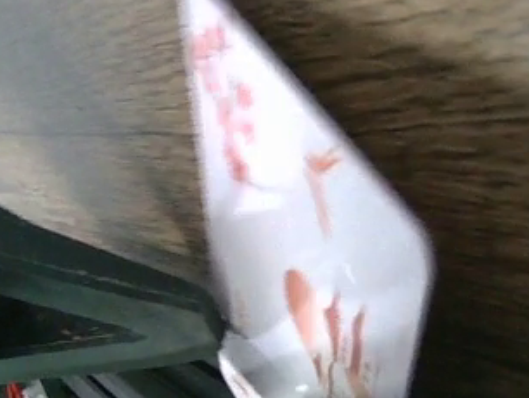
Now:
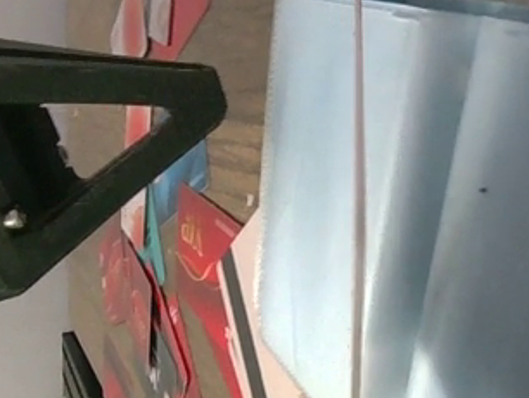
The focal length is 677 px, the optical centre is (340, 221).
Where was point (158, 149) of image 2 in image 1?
moved
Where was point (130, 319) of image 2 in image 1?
out of view
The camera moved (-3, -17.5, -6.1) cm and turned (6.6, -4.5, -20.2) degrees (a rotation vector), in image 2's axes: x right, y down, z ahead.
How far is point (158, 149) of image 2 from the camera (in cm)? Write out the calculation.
In image 1: it moved, so can't triangulate
Estimated depth ≈ 18.9 cm
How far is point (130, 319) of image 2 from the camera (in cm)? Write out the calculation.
In image 1: out of view, so can't triangulate
Estimated depth ≈ 41.6 cm
